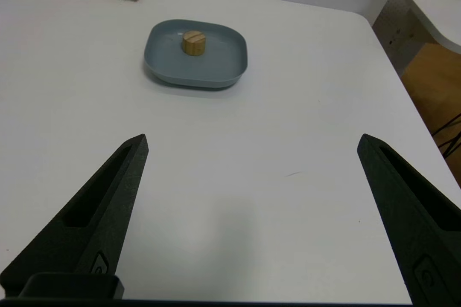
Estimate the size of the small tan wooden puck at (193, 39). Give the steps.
True size: about 3.5 cm
Edge pixels: (192, 55), (194, 30)
Size in pixels = sqrt((194 - 192)^2 + (55 - 30)^2) = 25 px
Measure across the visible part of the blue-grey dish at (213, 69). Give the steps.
True size: about 13.8 cm
Edge pixels: (145, 47), (247, 60)
Size in pixels = sqrt((247 - 145)^2 + (60 - 47)^2) = 103 px
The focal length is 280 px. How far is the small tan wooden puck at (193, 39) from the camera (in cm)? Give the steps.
Distance = focal length * true size / size in pixels = 280 * 3.5 / 25 = 39.2 cm
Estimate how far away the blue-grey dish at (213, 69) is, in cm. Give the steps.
Distance = focal length * true size / size in pixels = 280 * 13.8 / 103 = 37.5 cm
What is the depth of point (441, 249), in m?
0.068
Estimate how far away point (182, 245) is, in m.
0.236
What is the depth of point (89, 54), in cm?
36.5
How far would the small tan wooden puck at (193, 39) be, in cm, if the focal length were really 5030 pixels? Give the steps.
Distance = focal length * true size / size in pixels = 5030 * 3.5 / 25 = 704.2 cm
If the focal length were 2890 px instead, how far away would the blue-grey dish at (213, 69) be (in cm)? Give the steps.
Distance = focal length * true size / size in pixels = 2890 * 13.8 / 103 = 387.2 cm
